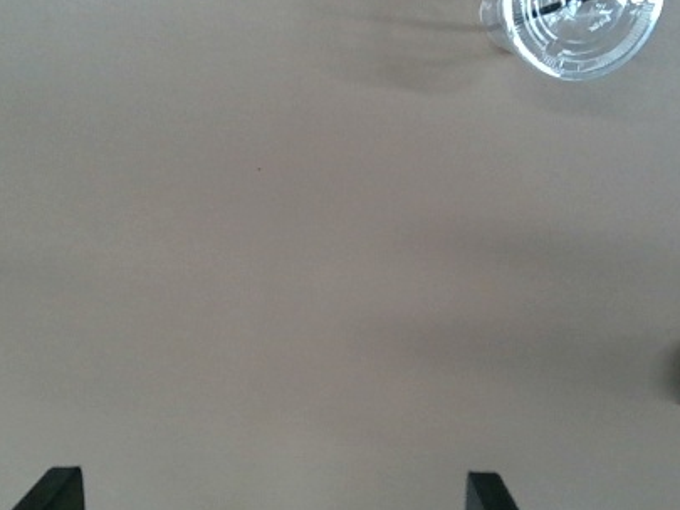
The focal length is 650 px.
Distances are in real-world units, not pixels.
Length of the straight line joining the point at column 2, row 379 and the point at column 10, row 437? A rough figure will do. It comes to 0.06 metres.
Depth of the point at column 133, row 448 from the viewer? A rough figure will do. It's 0.64 metres away.
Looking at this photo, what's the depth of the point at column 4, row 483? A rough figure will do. Depth: 0.65 metres.
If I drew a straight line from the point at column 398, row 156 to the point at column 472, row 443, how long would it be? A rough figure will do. That's roughly 0.30 metres.
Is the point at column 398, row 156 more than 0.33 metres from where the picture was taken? Yes
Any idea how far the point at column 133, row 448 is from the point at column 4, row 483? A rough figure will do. It's about 0.14 metres.
